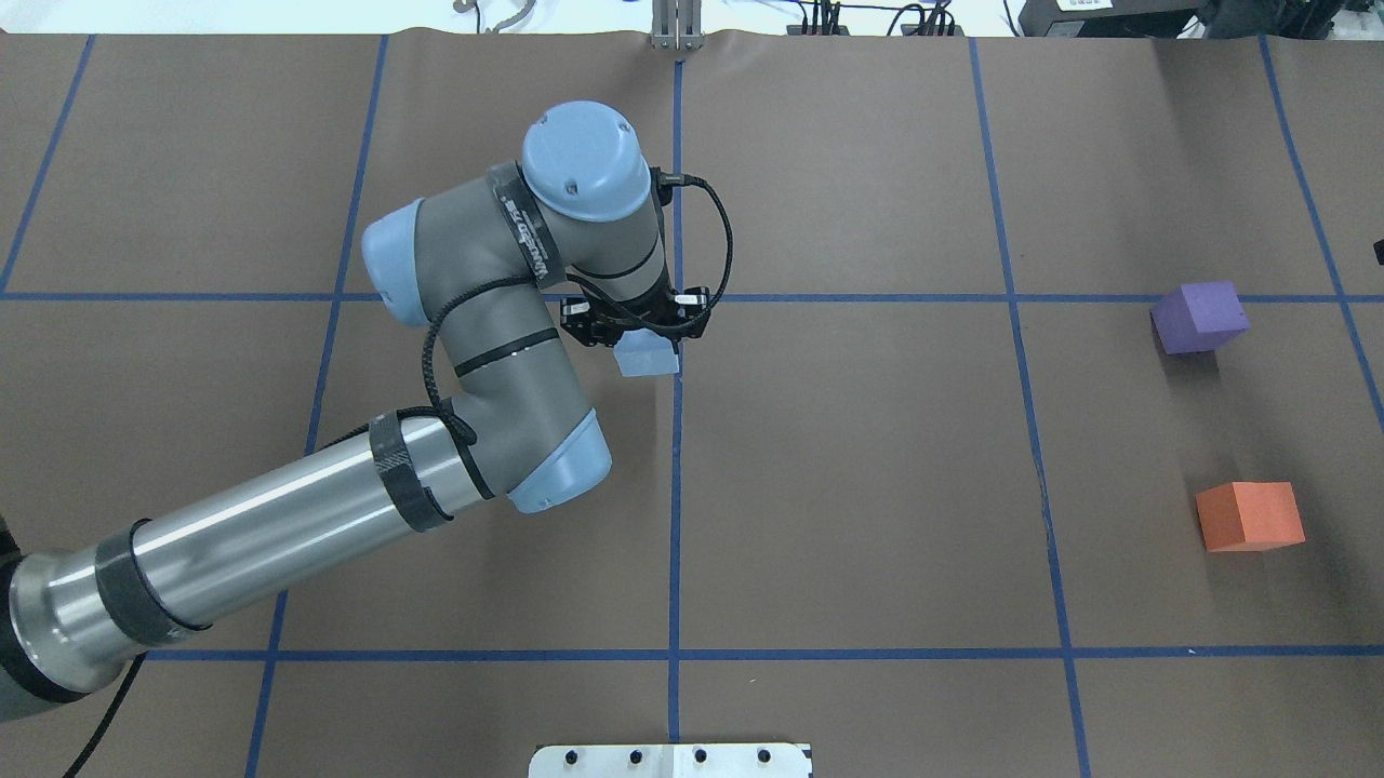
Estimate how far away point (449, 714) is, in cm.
73.6
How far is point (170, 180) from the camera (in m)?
0.945
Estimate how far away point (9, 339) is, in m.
0.858
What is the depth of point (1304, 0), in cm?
115.0
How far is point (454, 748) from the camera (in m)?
0.724
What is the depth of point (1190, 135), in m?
0.988
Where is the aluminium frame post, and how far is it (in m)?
(676, 24), 0.992 m
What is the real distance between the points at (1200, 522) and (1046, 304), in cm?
28.8
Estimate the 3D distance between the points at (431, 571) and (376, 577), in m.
0.057
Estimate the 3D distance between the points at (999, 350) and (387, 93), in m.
0.840
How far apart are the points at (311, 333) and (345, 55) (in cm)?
41.5
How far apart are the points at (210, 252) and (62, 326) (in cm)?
17.5
